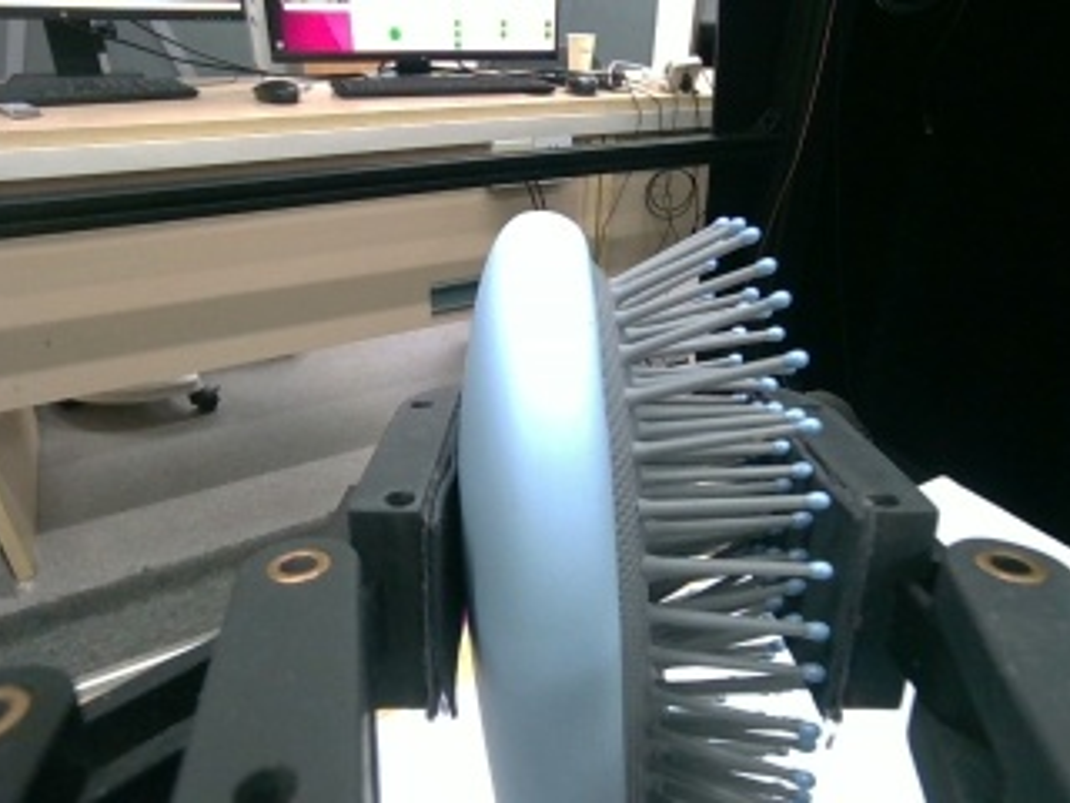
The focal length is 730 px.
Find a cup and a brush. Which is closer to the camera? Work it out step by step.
Cup: pixel (580, 41), depth ≈ 176.9 cm
Brush: pixel (667, 623), depth ≈ 8.1 cm
Comparison: 8.1 < 176.9
Closer to the camera: brush
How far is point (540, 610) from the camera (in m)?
0.072
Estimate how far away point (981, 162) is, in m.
1.182
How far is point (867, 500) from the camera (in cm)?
7.8
